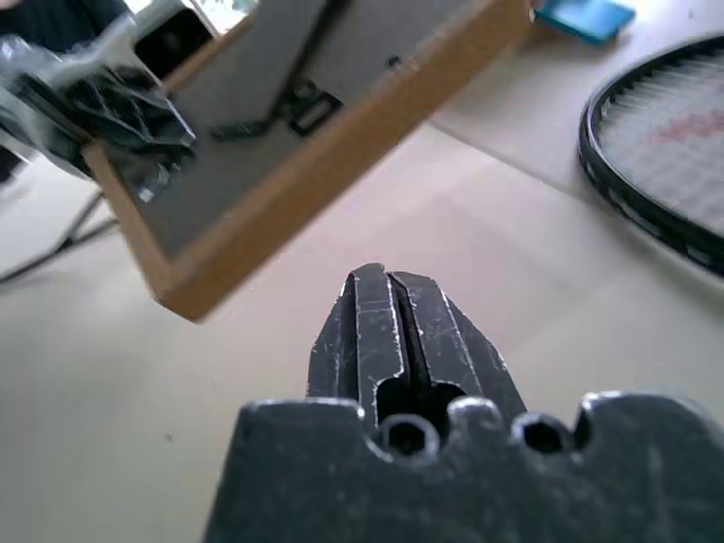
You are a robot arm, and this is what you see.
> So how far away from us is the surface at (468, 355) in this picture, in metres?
About 0.069 metres from the camera.
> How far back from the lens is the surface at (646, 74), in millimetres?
Maybe 279 millimetres.
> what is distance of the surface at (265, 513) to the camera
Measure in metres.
About 0.047 metres from the camera.
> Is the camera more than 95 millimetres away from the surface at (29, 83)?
Yes
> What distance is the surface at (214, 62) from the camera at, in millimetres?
The surface at (214, 62) sits about 232 millimetres away.
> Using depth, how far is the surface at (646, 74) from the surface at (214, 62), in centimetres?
About 26.3 centimetres apart.
